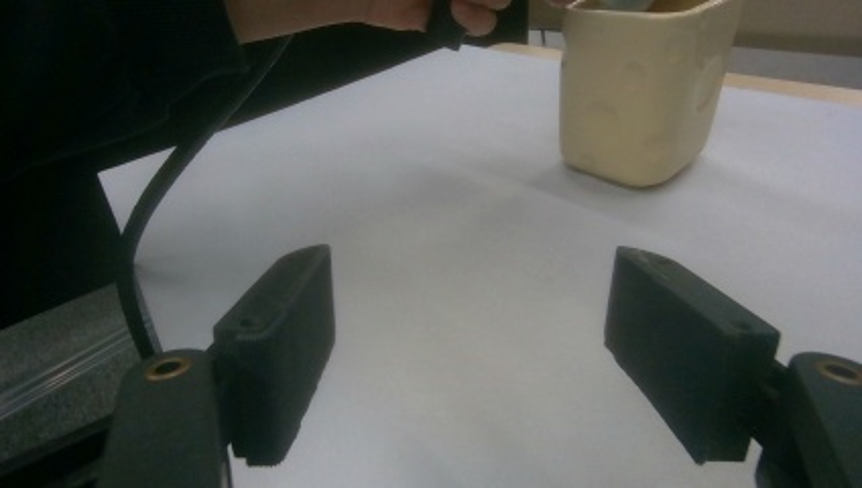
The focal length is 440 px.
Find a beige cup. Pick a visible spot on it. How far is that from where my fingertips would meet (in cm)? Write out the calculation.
Where the fingertips would meet: pixel (465, 270), depth: about 11.2 cm
Beige cup: pixel (645, 57), depth: about 24.6 cm
Ahead = object depth - fingertip depth = 24.6 - 11.2 = 13.4 cm
Right of the fingertips: about 11.2 cm
Down from the fingertips: about -11.1 cm
Total distance = sqrt(ahead^2 + right^2 + down^2) = sqrt(13.4^2 + 11.2^2 + (-11.1)^2) = 20.7 cm
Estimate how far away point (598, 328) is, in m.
0.216
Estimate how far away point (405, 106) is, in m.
0.486
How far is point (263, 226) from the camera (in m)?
0.332
